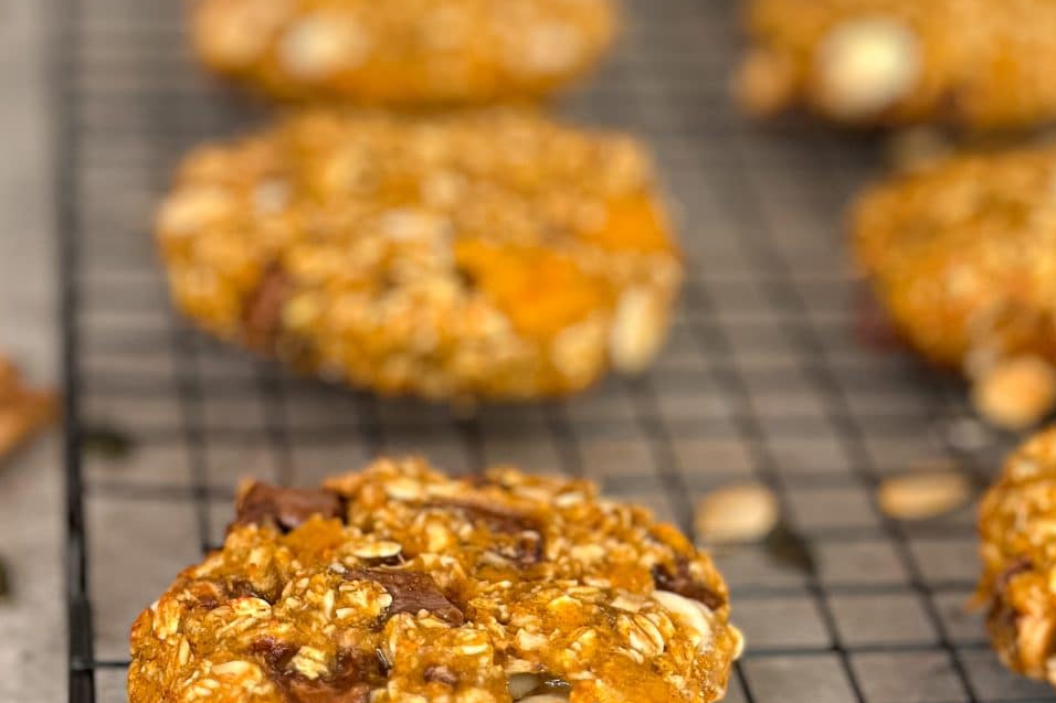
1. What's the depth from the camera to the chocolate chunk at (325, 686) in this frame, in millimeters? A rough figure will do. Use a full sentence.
The scene depth at the chocolate chunk at (325, 686) is 393mm.
